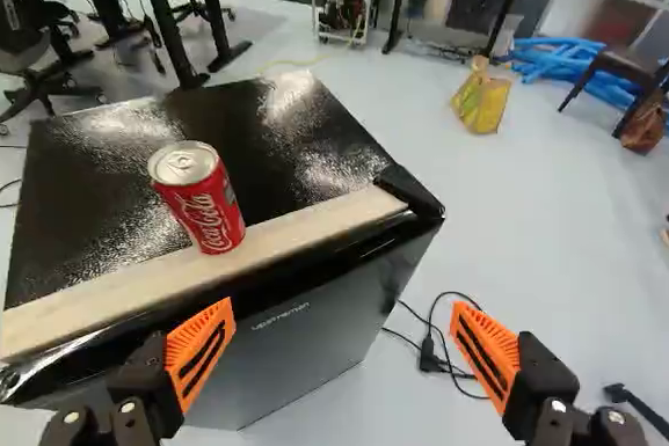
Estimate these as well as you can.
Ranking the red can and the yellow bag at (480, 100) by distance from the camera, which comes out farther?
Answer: the yellow bag
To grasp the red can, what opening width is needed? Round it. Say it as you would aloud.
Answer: five centimetres
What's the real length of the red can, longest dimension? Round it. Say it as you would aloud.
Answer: eleven centimetres
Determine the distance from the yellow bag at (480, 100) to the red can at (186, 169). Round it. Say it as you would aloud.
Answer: two hundred eight centimetres
